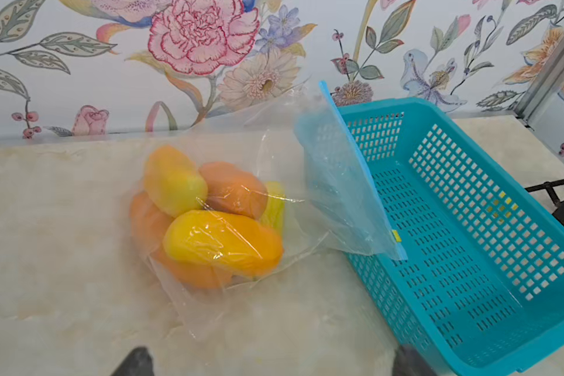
Q1. Is the mango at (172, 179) neither right of the centre nor in the exact middle of the photo?
A1. yes

Q2. With x growing to the right, is centre_x minus the basket at (497, 289)'s x less than zero?
A2. yes

Q3. Ignoring the half of the frame that the basket at (497, 289) is missing from, which half remains to look at, right or left?
A3. right

Q4. To get rid of the mango with a single half-width crop, which side should I cut away, right or left?
A4. left

